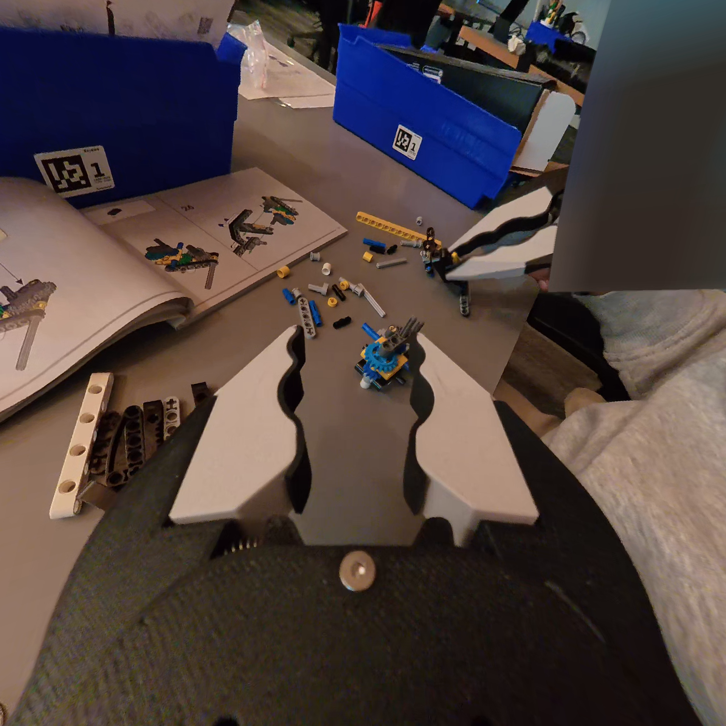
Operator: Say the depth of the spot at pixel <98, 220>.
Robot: 8.7 inches.
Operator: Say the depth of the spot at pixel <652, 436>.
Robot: 7.5 inches.
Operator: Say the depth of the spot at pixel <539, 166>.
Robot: 16.7 inches.
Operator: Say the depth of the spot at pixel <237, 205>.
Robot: 11.1 inches.
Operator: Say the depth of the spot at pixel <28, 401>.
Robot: 5.7 inches.
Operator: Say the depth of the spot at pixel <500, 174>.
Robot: 15.6 inches.
